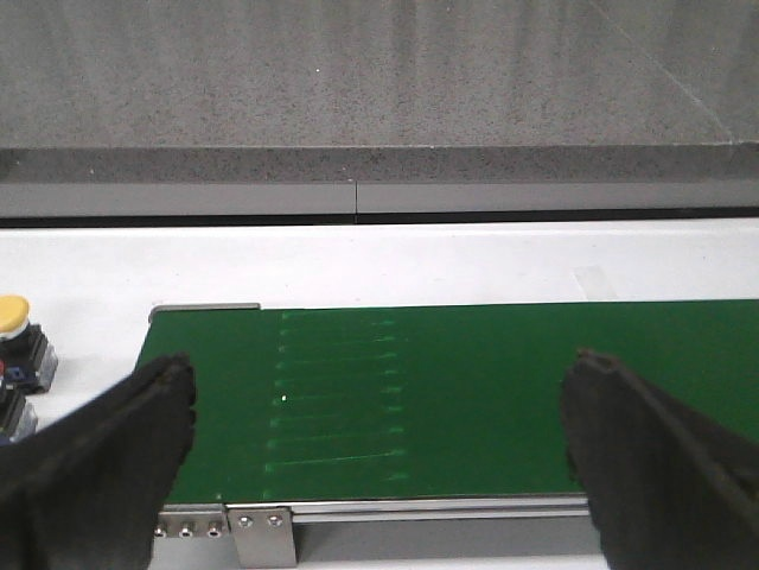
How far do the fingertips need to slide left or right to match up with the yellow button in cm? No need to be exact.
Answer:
25 cm to the left
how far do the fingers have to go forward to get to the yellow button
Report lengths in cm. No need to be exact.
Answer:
29 cm
